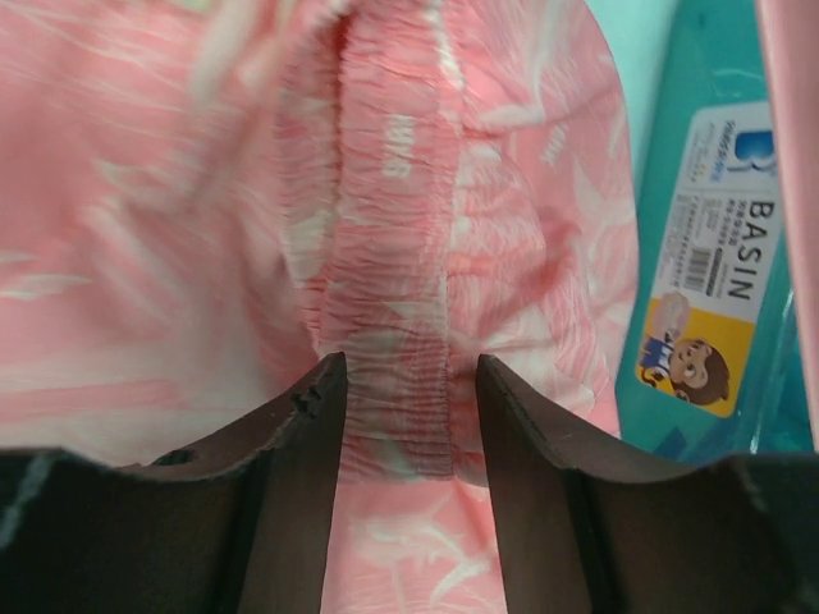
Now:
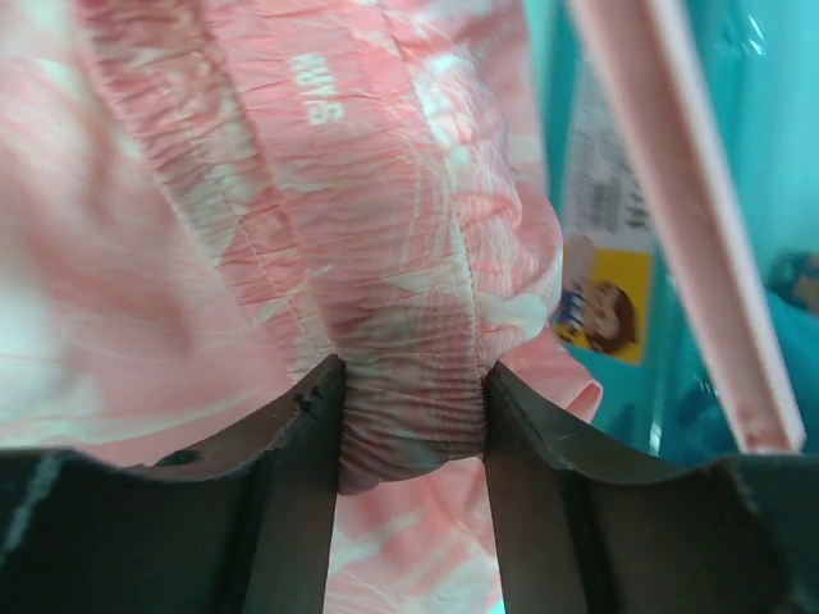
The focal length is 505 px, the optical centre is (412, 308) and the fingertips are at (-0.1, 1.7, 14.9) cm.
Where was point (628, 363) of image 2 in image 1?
[714, 413]
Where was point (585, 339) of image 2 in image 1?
[670, 385]
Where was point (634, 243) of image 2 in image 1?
[731, 309]
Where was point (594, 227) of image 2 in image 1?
[691, 287]
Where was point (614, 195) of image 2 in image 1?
[714, 262]
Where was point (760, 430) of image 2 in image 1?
out of view
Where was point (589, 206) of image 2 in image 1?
[687, 268]
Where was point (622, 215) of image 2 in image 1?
[722, 282]
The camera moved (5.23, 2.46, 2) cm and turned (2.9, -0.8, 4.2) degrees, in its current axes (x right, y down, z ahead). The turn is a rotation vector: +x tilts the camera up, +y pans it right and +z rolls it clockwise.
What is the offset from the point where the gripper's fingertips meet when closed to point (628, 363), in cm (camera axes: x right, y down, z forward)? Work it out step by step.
Match in image 1: (714, 413)
Lens distortion: small
Without the rotation = (714, 413) rotated by (-2.9, 0.8, -4.2) degrees = (735, 418)
Shift in x = 735 - 628 = 107 px
Pixels from centre = 735 - 412 = 323 px
Depth = (focal length × move right - pixels from centre × move ahead) / shift = (505 × 5.23 - 323 × 2) / 107 = (2641.15 - 646) / 107 = 1995.15 / 107 = 18.6 cm
Right of the camera = (x - centre x) × depth / focal length = (628 - 412) × 18.6 / 505 = 8.0 cm
Down from the camera = (y - centre y) × depth / focal length = (363 - 308) × 18.6 / 505 = 2.0 cm
From the fingertips = (right, down, depth) - fingertips = (8.0, 2.0, 18.6) - (-0.1, 1.7, 14.9) = (8.1, 0.3, 3.7) cm
Between the fingers? no
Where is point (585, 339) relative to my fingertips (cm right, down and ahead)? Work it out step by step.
Match in image 1: (670, 385)
Lens distortion: small
Without the rotation = (670, 385) rotated by (-2.9, 0.8, -4.2) degrees = (687, 392)
Shift in x = 687 - 585 = 102 px
Pixels from centre = 687 - 412 = 275 px
Depth = (focal length × move right - pixels from centre × move ahead) / shift = (505 × 5.23 - 275 × 2) / 102 = (2641.15 - 550) / 102 = 2091.15 / 102 = 20.5 cm
Right of the camera = (x - centre x) × depth / focal length = (585 - 412) × 20.5 / 505 = 7.0 cm
Down from the camera = (y - centre y) × depth / focal length = (339 - 308) × 20.5 / 505 = 1.3 cm
From the fingertips = (right, down, depth) - fingertips = (7.0, 1.3, 20.5) - (-0.1, 1.7, 14.9) = (7.1, -0.4, 5.6) cm
Between the fingers? no
